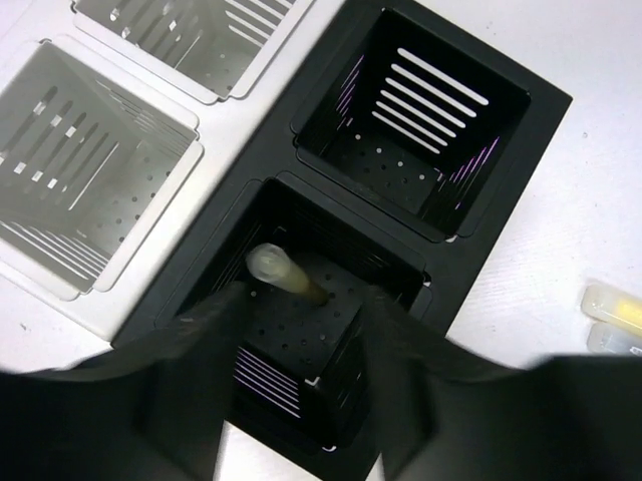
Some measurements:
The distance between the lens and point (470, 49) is 0.169 m.
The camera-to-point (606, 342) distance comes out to 0.276 m.
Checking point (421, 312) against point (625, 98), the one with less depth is point (421, 312).
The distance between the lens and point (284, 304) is 0.259 m.
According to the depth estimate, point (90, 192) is 0.243 m from the camera.
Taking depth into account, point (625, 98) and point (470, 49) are 0.235 m apart.
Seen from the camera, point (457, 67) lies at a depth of 0.177 m.
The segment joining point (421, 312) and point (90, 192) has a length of 0.212 m.
